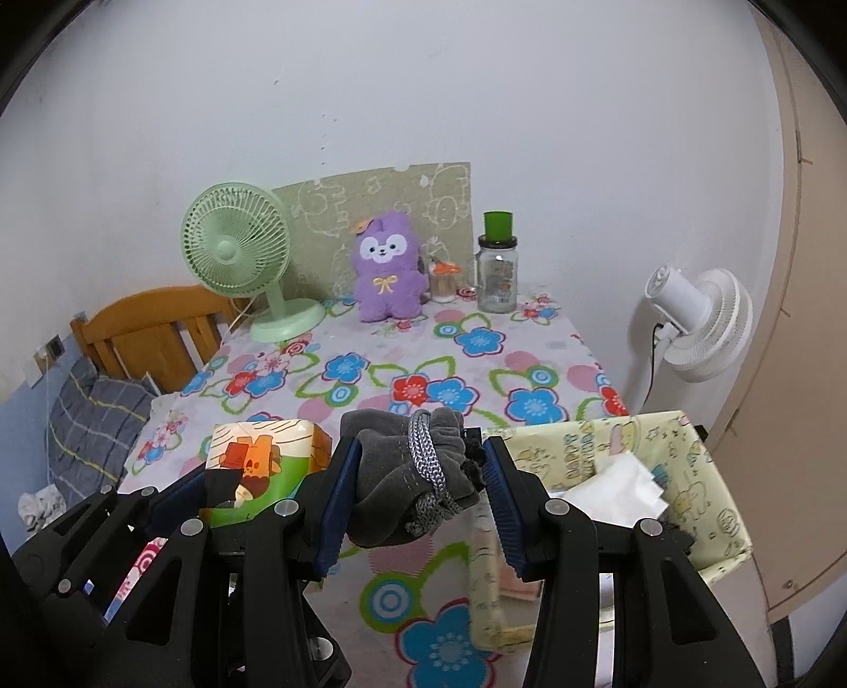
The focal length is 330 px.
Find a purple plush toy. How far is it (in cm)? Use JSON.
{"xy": [389, 282], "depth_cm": 59.4}
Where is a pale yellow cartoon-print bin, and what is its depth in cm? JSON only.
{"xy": [560, 452], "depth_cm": 24.2}
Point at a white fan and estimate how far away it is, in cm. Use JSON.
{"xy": [692, 333], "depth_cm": 55.0}
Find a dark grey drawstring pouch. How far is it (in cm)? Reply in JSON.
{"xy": [413, 483], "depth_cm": 10.1}
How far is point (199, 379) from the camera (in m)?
0.52
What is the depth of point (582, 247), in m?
0.66
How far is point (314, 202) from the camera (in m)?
0.63
